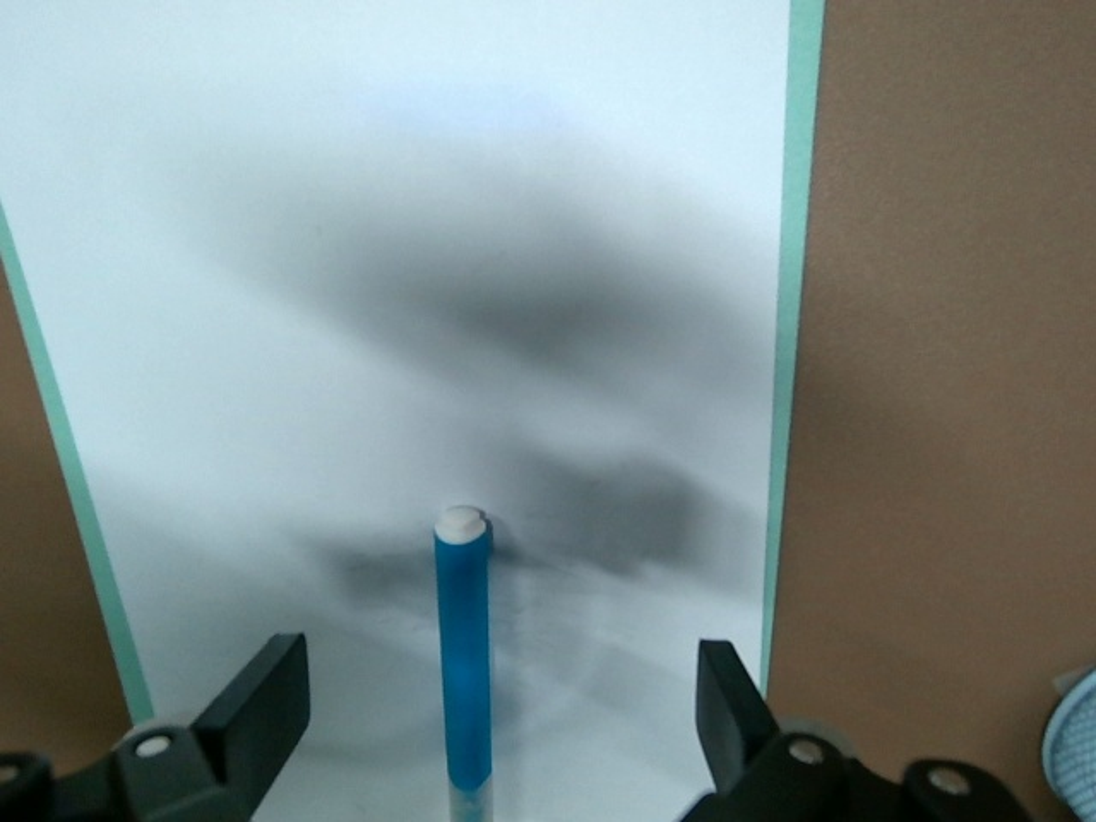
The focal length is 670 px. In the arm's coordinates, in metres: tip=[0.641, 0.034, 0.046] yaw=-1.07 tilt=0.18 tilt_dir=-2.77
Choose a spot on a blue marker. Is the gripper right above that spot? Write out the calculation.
Blue marker: pixel (463, 531)
Spot straight below the gripper: (520, 558)
Error right in the image ≈ -0.017 m
Error up in the image ≈ 0.014 m
Image right, in the arm's axes = (cos(yaw), sin(yaw)) = (cos(-1.07), sin(-1.07)) = (0.480, -0.877)
Image up, in the arm's axes = (-sin(yaw), cos(yaw)) = (0.877, 0.480)
Move = error right * image right + error up * image up = -0.017 * (0.480, -0.877) + 0.014 * (0.877, 0.480) = (0.004, 0.022) m
Goal = tip + move = (0.641, 0.034) + (0.004, 0.022) = (0.645, 0.056) m
Length of the move = sqrt(0.004^2 + 0.022^2) = 0.022 m
Lined up (within 0.02 m)? 0.022 >= 0.02, so no
